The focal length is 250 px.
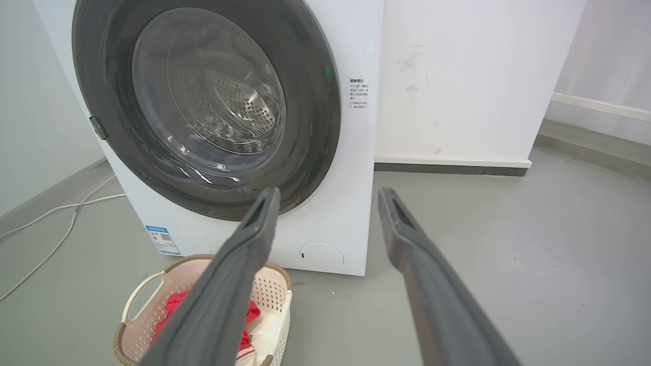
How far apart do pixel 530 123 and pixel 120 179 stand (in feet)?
4.452

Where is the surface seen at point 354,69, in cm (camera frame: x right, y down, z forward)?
(4.9, -17.1, 38.9)

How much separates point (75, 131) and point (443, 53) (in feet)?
5.222

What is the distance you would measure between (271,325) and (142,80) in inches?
23.34

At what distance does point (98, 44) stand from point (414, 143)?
1.007 m

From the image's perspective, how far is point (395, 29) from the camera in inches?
33.61

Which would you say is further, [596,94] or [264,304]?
[596,94]

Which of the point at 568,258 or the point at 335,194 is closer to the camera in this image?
the point at 335,194

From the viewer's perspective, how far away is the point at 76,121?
112.2 centimetres

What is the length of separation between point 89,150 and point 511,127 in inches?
74.23

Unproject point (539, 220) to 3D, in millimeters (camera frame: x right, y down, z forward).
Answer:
(747, 138, 844)

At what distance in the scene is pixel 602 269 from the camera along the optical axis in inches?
26.13

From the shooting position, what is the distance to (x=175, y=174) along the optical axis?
0.541m

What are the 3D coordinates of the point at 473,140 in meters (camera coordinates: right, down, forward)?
(0.611, -0.164, 1.015)

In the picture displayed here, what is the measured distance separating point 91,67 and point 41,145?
93.7 centimetres

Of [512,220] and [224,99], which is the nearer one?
[224,99]

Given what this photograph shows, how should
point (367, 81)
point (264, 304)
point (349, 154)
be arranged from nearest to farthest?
1. point (367, 81)
2. point (349, 154)
3. point (264, 304)

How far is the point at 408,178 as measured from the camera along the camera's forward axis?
1.097 m

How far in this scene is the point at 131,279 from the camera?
2.375 ft

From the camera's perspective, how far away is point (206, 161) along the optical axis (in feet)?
1.853

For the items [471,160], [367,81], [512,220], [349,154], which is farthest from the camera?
[471,160]

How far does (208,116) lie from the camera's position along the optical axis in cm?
54.0

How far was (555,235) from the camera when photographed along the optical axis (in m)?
0.783
